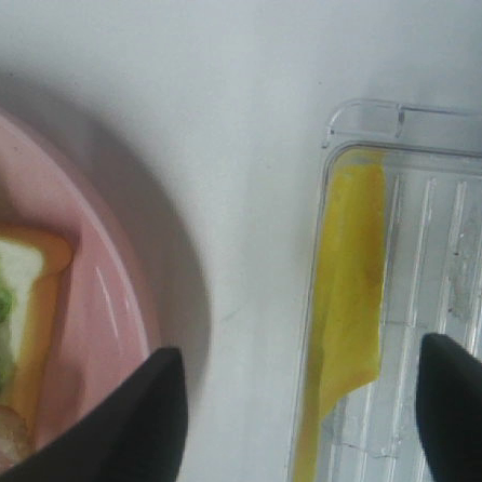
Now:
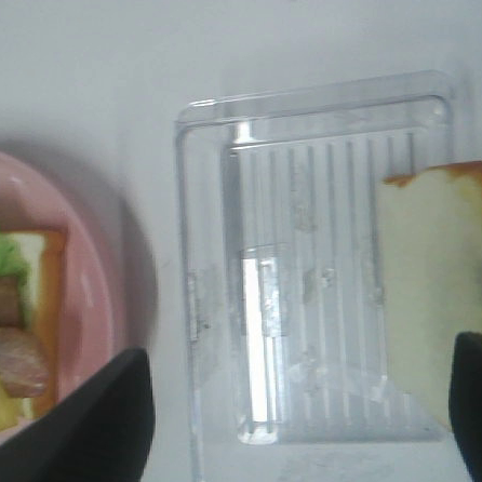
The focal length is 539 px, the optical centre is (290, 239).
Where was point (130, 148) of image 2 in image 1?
[204, 127]
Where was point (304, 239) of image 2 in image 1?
[454, 326]
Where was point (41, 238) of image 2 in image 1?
[37, 254]
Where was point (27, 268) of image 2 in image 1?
[9, 298]
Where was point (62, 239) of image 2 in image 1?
[68, 251]
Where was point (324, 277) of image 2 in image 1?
hidden
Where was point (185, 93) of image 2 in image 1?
[314, 57]
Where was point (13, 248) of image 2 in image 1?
out of view
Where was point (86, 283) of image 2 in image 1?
[100, 325]
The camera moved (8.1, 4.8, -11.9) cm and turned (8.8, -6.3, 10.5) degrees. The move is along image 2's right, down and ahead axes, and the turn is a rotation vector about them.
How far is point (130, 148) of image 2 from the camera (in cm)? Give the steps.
Match in image 1: (204, 127)
Lens distortion: small
With the camera's turn undone = (204, 127) rotated by (-8.8, 6.3, -10.5) degrees = (254, 223)
Shift in x = 254 - 130 = 124 px
Pixels from centre = 254 - 290 = -36 px
Depth = (focal length · move right - pixels from centre · move ahead) / shift = (539 · 8.1 - (-36) · (-11.9)) / 124 = (4365.9 - 428.4) / 124 = 3937.5 / 124 = 31.8 cm
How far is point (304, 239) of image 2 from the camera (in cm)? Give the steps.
Match in image 1: (454, 326)
Lens distortion: small
With the camera's turn undone = (454, 326) rotated by (-8.8, 6.3, -10.5) degrees = (550, 379)
Shift in x = 550 - 304 = 246 px
Pixels from centre = 550 - 290 = 260 px
Depth = (focal length · move right - pixels from centre · move ahead) / shift = (539 · 8.1 - 260 · (-11.9)) / 246 = (4365.9 - (-3094)) / 246 = 7459.9 / 246 = 30.3 cm
